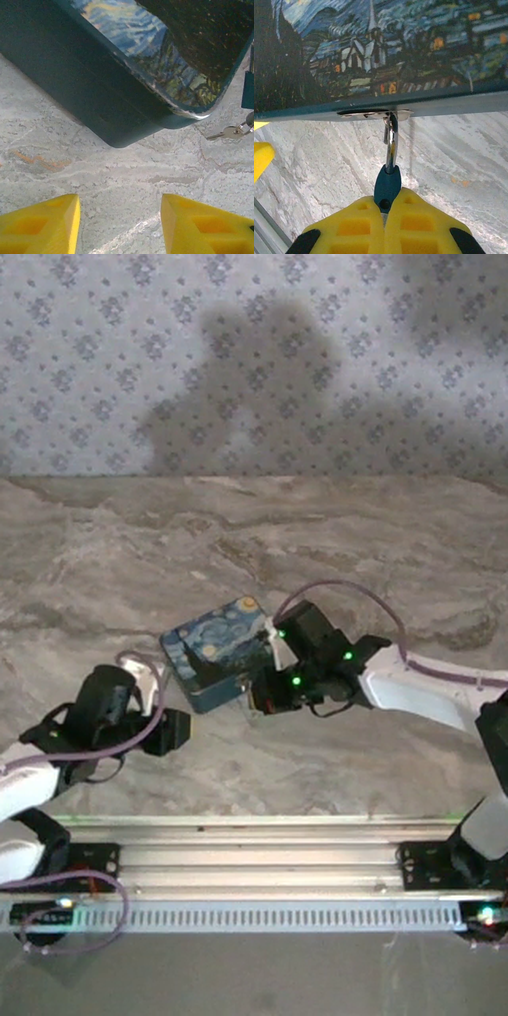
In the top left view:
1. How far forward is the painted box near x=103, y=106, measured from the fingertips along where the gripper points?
0.021 m
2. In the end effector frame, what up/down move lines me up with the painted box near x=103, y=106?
0.039 m up
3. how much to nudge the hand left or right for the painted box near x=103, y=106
0.007 m left
